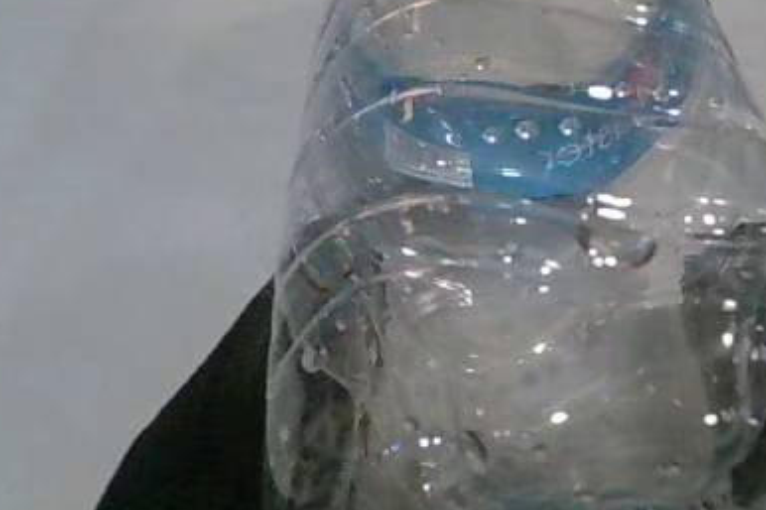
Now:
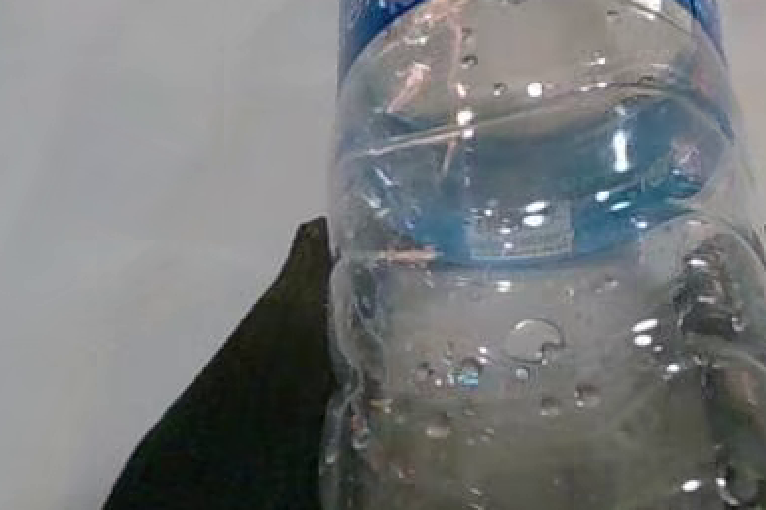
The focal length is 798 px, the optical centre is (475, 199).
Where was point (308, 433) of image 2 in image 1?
on the gripper
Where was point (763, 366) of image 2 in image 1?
moved
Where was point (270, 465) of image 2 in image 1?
on the gripper
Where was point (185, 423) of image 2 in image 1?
on the gripper
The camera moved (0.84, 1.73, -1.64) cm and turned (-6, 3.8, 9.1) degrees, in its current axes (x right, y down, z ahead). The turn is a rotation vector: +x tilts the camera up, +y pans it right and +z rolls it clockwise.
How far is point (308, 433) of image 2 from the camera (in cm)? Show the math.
In image 1: it moves with the camera, so can't triangulate
Depth by eye ≈ 6.7 cm
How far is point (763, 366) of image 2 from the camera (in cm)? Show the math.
In image 1: it moved, so can't triangulate
Depth by eye ≈ 7.1 cm
